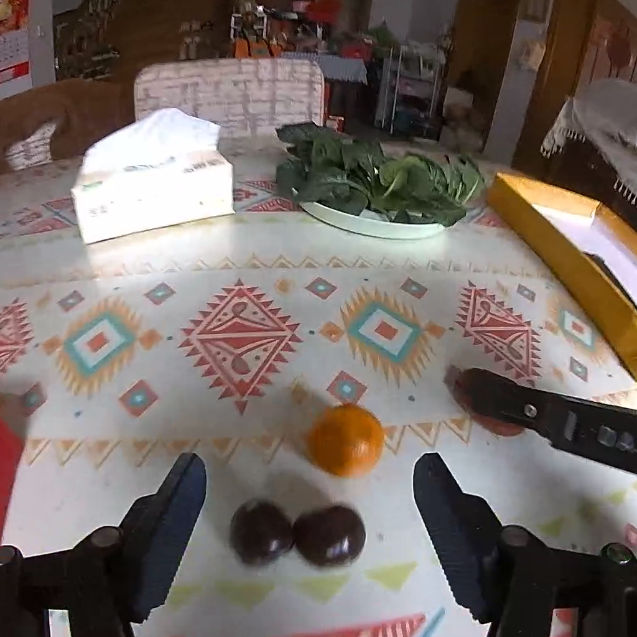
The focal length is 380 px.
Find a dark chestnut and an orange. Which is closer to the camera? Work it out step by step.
Dark chestnut: pixel (330, 535), depth ≈ 13.2 cm
Orange: pixel (348, 434), depth ≈ 15.5 cm
Compare the depths: 13.2 < 15.5
Closer to the camera: dark chestnut
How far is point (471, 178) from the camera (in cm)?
32.3
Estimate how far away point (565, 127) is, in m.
1.19
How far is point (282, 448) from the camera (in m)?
0.18
